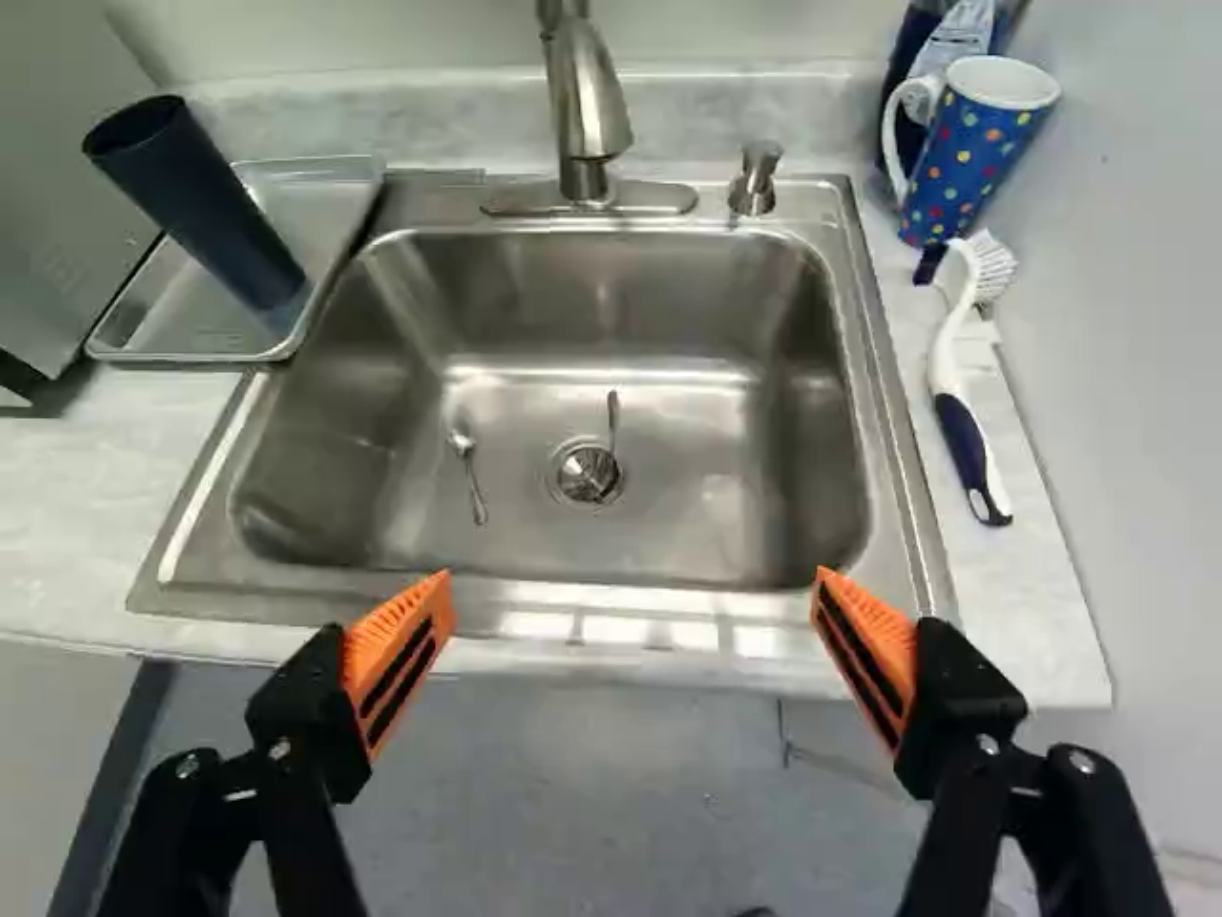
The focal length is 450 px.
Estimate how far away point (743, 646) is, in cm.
31.0
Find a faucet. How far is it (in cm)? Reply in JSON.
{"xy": [592, 125], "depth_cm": 28.0}
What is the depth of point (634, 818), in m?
0.960
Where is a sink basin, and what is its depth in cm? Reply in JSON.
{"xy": [757, 467], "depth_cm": 58.0}
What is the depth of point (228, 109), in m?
0.528
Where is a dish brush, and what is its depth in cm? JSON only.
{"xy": [978, 266], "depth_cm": 39.1}
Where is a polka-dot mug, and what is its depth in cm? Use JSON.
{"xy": [990, 104], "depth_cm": 33.8}
